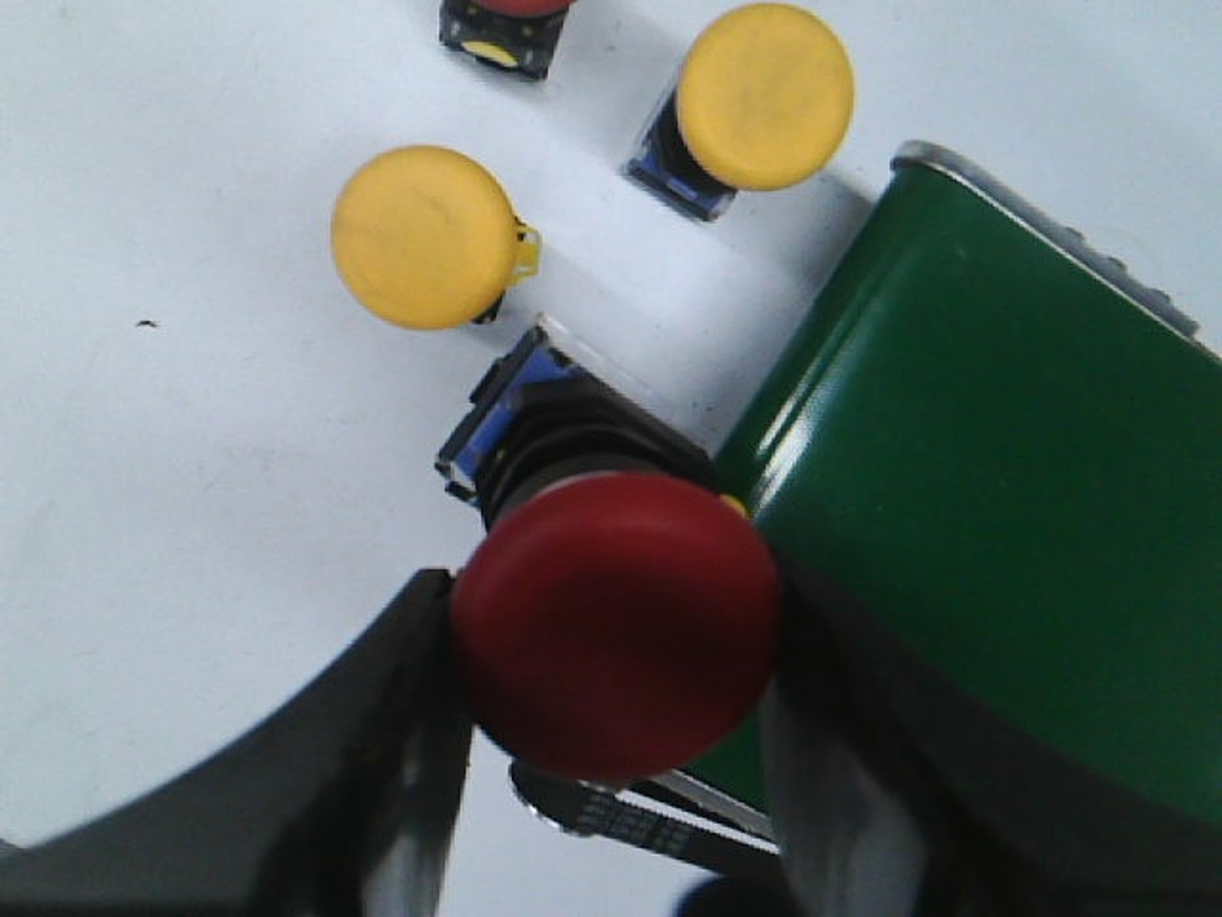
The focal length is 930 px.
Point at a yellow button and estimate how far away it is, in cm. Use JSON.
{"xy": [766, 81], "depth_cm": 19.6}
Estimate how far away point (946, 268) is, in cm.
21.3
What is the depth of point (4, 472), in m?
0.260
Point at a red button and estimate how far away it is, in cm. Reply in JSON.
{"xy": [617, 606], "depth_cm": 10.5}
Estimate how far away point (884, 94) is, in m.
0.276
